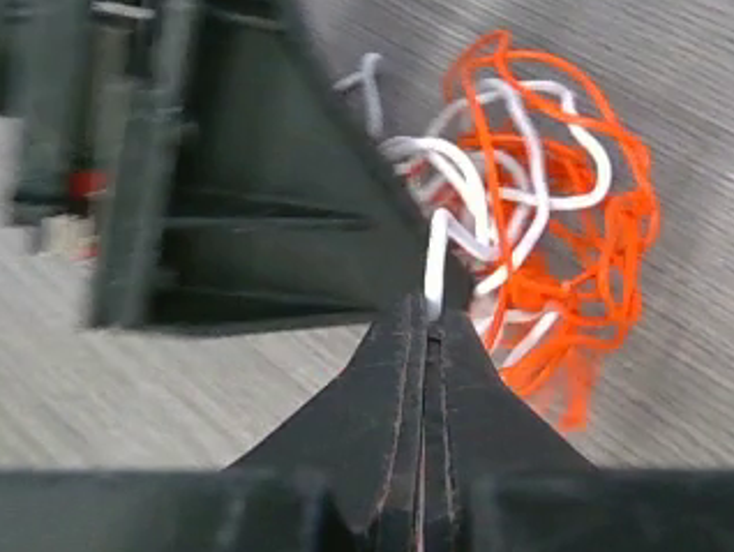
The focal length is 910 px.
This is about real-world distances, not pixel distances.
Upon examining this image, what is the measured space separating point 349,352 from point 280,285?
0.094 metres

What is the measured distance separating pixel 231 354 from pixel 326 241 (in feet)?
0.404

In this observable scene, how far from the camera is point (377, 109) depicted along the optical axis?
29.0 cm

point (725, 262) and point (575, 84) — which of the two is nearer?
point (725, 262)

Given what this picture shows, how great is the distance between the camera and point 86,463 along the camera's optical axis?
1.079 feet

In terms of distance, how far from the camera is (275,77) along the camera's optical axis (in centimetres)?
17.2

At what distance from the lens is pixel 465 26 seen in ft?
0.917

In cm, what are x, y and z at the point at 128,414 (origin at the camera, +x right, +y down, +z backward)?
(-8.2, 4.7, -32.3)

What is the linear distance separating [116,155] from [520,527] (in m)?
0.139

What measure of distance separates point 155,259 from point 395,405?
0.084 m

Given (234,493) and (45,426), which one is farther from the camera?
(45,426)

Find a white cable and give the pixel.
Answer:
(435, 262)

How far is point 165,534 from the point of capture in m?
0.035

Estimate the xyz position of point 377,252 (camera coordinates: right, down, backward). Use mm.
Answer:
(2, -5, -197)

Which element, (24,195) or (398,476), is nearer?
(398,476)

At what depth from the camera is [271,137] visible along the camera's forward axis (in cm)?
17.8

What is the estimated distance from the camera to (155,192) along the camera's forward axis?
0.539 feet

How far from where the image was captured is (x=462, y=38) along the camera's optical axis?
280mm
